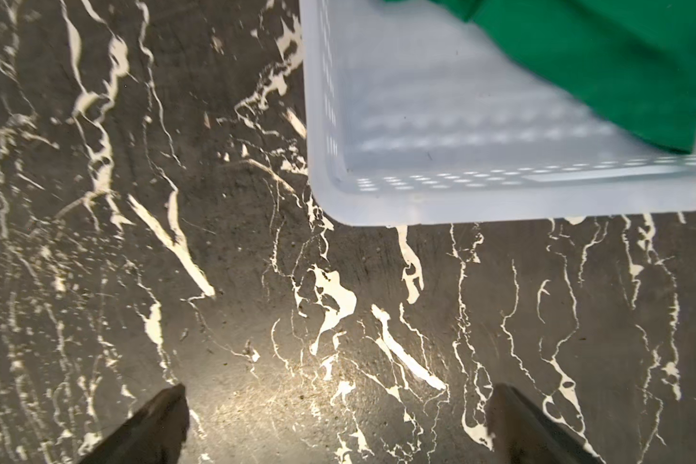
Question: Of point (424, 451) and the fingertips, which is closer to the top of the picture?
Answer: the fingertips

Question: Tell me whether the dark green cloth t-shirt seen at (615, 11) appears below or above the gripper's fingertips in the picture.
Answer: above

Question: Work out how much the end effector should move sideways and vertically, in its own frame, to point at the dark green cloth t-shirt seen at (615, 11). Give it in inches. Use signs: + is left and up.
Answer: [-5.9, 4.2]

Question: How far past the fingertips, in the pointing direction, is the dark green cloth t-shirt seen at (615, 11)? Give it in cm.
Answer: 14.4

